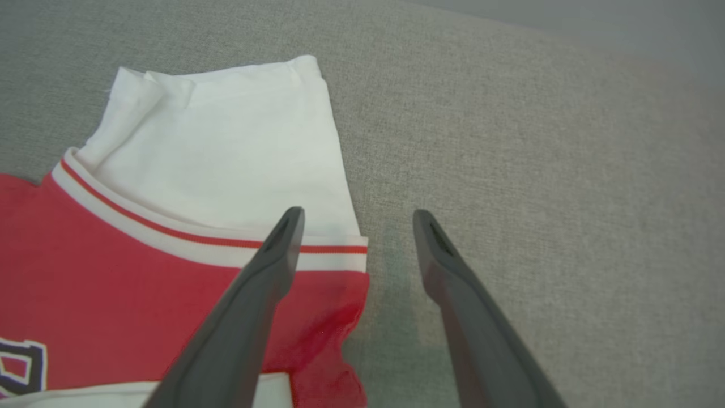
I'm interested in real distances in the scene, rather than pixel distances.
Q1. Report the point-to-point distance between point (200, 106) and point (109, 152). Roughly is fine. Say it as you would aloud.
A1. Forty-nine millimetres.

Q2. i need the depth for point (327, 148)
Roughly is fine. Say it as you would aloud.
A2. One hundred fifty-two millimetres.

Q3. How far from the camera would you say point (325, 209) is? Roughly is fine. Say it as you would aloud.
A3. One hundred forty-one millimetres.

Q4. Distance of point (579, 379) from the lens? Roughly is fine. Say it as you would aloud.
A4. One hundred thirty-three millimetres.

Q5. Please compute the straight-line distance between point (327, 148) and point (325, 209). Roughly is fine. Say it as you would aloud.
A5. Thirty-five millimetres.

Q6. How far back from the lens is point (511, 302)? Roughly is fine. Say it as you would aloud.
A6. One hundred thirty-nine millimetres.

